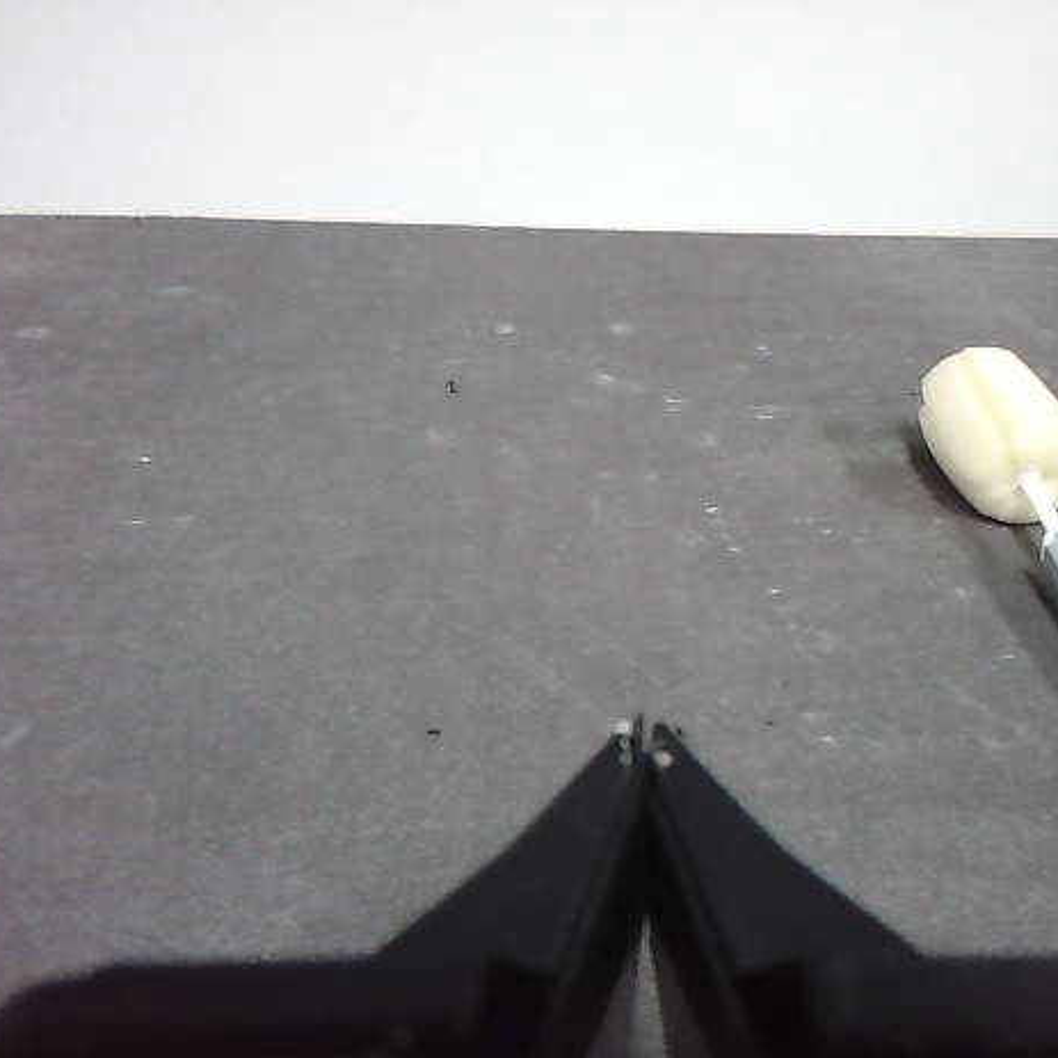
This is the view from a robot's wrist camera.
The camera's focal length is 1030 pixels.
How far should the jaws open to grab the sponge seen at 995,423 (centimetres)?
~5.0 centimetres
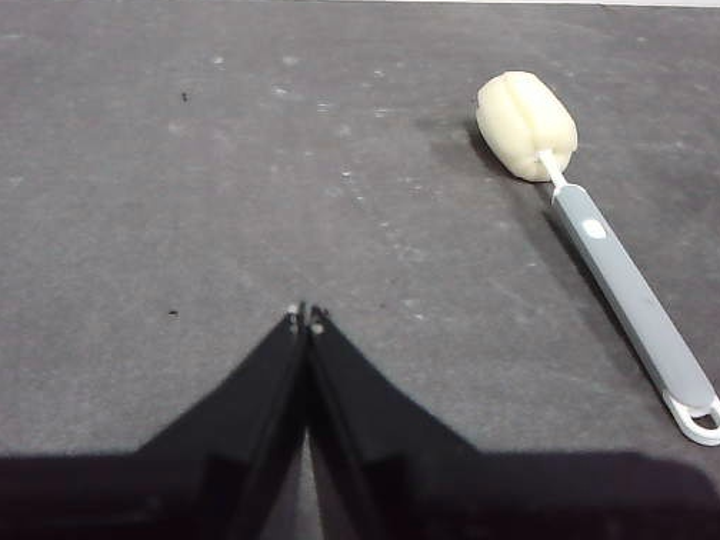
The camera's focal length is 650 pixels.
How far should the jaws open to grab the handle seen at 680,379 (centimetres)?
~2.0 centimetres
